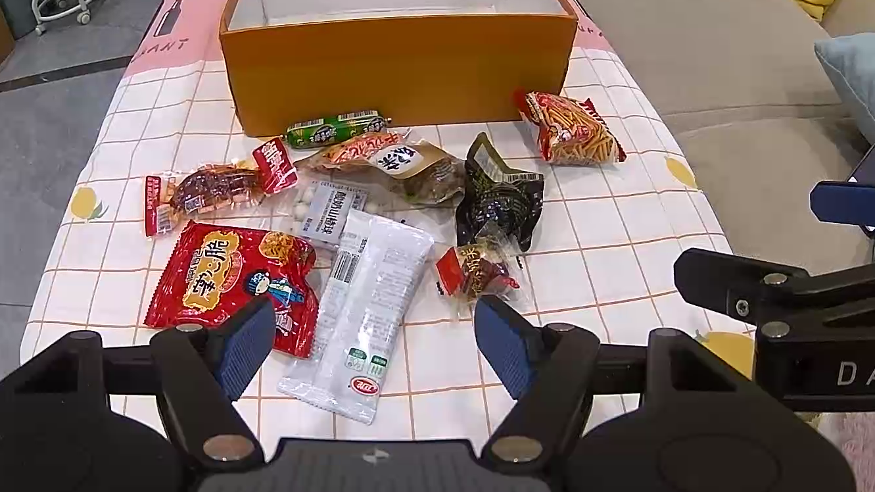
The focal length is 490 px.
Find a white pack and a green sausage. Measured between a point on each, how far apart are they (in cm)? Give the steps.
White pack: pixel (372, 309), depth ≈ 31.0 cm
Green sausage: pixel (336, 129), depth ≈ 41.2 cm
Gap across the image ≈ 13.1 cm
Depth gap = 41.2 − 31.0 = 10.2 cm
Straight-line distance = √(gap across the image² + depth gap²) = √(13.1² + 10.2²) = 16.6 cm
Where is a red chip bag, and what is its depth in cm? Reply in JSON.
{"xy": [236, 275], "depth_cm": 32.0}
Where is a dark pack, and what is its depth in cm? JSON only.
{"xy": [496, 202], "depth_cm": 35.0}
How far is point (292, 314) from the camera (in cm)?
30.5
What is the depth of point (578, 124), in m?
0.381
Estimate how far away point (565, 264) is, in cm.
34.9
